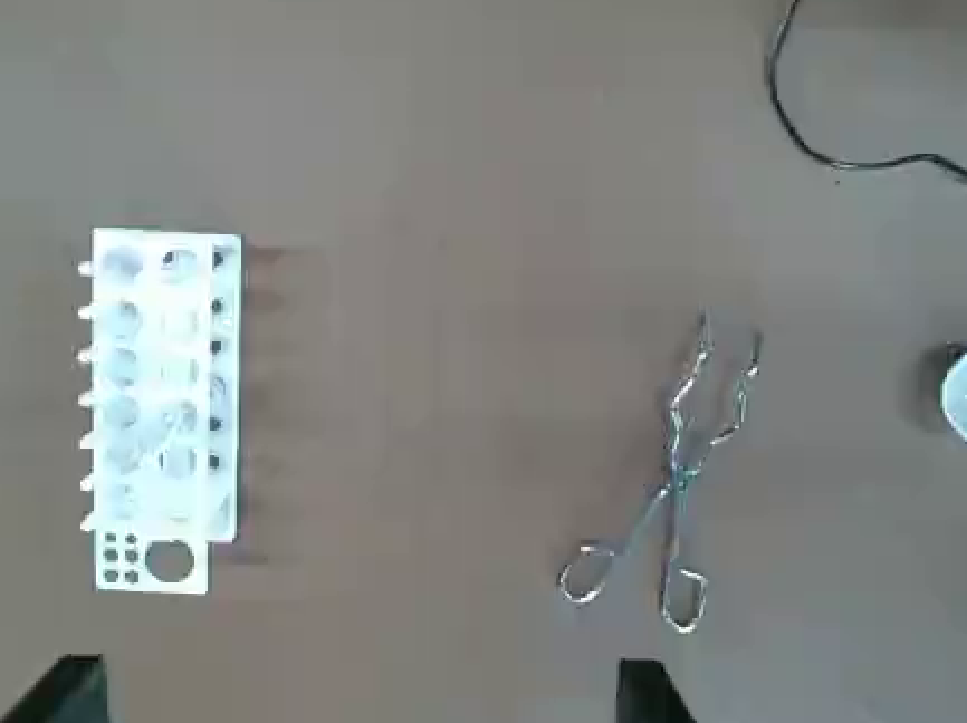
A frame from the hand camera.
Is 70 centimetres more than the distance from the fingertips to the white test-tube rack @ [161, 411]? Reply YES or NO.
YES
